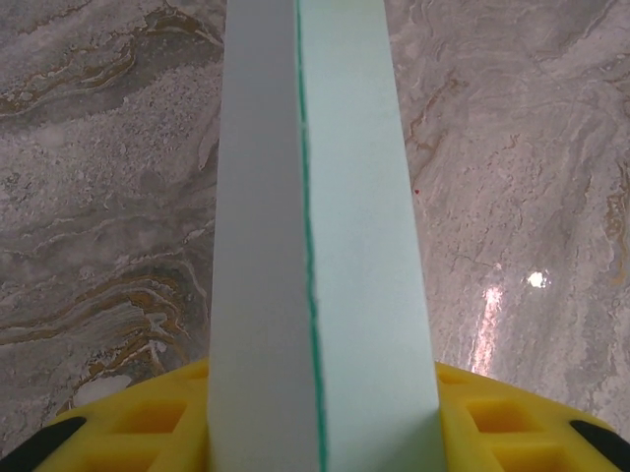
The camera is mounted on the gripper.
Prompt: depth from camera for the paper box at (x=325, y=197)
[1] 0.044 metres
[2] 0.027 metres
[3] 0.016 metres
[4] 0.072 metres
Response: 4

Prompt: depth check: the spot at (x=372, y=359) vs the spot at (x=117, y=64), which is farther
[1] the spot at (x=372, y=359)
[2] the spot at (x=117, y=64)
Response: 2

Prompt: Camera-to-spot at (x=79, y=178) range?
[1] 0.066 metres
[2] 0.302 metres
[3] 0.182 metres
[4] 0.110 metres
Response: 3

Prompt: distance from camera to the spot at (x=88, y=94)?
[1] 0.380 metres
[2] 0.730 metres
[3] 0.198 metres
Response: 3

